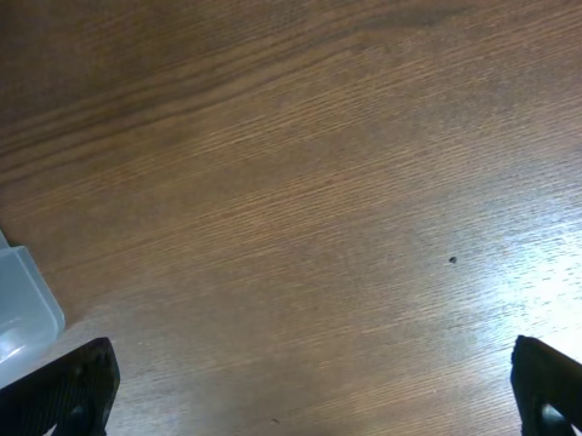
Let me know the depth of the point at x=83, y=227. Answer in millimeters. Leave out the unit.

282

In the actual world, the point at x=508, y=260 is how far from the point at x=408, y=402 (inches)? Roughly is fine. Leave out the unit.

5

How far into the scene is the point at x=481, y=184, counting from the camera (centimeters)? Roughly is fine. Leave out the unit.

25

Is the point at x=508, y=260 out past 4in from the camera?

yes

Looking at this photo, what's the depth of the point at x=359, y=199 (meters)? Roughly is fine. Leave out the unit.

0.26

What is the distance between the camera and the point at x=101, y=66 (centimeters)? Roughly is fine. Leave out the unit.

26

